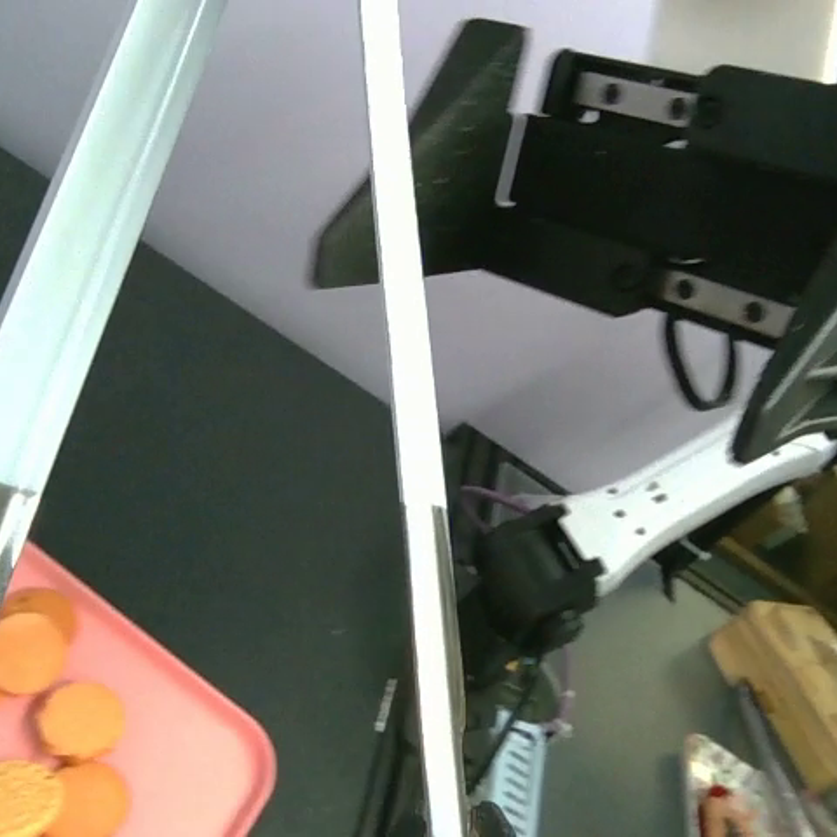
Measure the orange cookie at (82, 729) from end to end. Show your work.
Real size ≈ 3.9 cm
Edges: (73, 683), (88, 758)
Apparent size = √((88 − 73)² + (758 − 683)²) = 76 px
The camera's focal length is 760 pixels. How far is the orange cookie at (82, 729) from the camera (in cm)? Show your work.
Depth = focal length × real size / apparent size = 760 × 3.9 / 76 = 39.0 cm
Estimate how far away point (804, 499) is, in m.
3.100
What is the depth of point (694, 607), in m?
0.877
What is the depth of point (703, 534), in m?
0.852
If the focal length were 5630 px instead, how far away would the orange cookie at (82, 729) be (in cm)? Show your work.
Depth = focal length × real size / apparent size = 5630 × 3.9 / 76 = 288.9 cm
